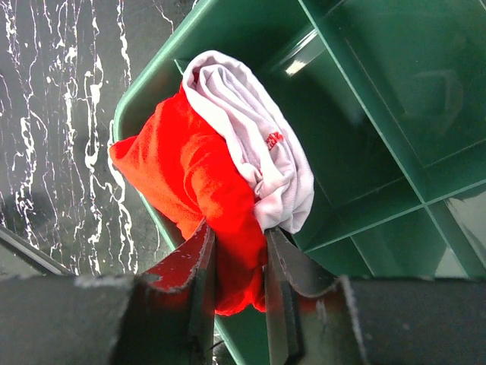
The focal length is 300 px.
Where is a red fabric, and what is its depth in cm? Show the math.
Pixel: (178, 163)
Edge pixels: (148, 121), (263, 288)
Size in pixels = sqrt((263 - 148)**2 + (288 - 121)**2) = 203 px
True size ~ 9.0 cm
Depth = focal length * true size / size in pixels = 300 * 9.0 / 203 = 13.3 cm
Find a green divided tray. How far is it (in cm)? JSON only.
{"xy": [377, 83], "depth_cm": 17.4}
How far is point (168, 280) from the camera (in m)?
0.073
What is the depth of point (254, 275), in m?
0.117
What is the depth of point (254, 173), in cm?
12.3
